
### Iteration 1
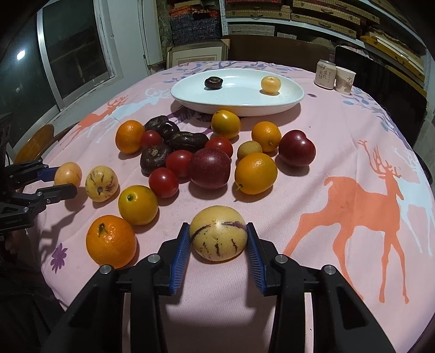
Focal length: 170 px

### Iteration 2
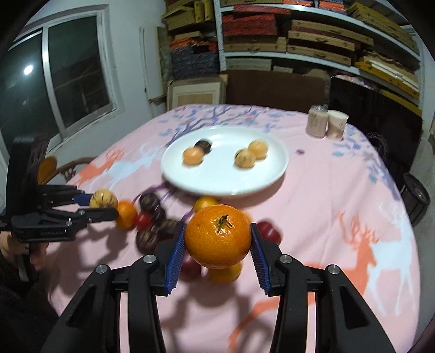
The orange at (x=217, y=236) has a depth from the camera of 9.6 cm.
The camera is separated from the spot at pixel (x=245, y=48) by 102.3 cm.
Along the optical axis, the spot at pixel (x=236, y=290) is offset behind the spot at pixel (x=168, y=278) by 9.9 cm.

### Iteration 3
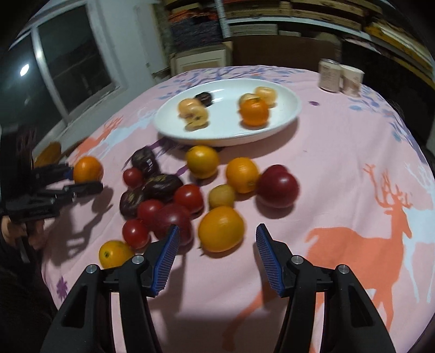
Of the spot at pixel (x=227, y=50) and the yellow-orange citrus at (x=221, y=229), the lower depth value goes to the yellow-orange citrus at (x=221, y=229).
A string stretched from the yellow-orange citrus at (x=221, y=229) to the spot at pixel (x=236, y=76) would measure 51.9 cm.
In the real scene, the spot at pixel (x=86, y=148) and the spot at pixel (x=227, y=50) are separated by 129.4 cm, point to point.

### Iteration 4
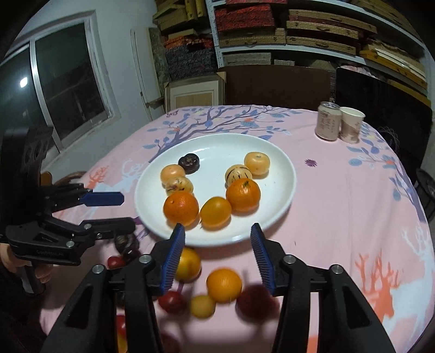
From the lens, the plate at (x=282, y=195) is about 22.0 cm away.
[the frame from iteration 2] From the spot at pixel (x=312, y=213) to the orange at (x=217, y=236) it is 20.6 cm.
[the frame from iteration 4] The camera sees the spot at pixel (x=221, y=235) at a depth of 20.1 cm.
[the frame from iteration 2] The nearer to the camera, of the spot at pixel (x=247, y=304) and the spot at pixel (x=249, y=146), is the spot at pixel (x=247, y=304).
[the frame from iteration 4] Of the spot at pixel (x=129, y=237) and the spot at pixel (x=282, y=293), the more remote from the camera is the spot at pixel (x=129, y=237).
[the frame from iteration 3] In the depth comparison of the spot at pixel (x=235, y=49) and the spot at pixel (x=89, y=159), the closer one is the spot at pixel (x=89, y=159).
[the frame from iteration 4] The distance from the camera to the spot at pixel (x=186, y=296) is 15.6 cm.
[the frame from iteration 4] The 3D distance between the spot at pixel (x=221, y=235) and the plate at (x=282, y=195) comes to 9.9 cm.
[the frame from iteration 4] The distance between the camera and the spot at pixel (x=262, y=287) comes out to 12.9 cm.
